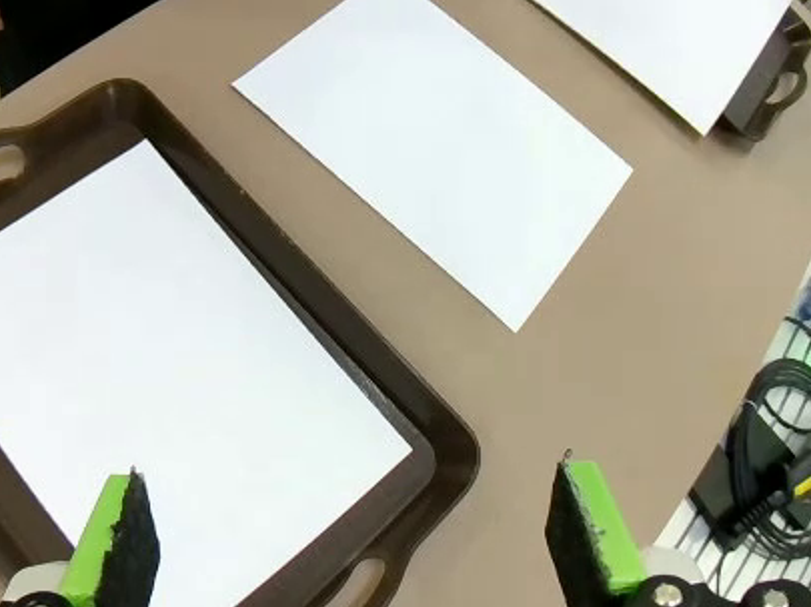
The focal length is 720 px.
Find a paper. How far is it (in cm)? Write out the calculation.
Pixel: (421, 119)
Edges: (314, 24), (574, 251)
Span in pixels = √((574 - 314)² + (251 - 24)²) = 345 px
True span ≈ 29.3 cm
Depth = focal length × true span / span in pixels = 720 × 29.3 / 345 = 61.1 cm
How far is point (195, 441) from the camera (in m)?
0.450
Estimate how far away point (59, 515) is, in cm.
41.3
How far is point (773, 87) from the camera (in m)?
0.707
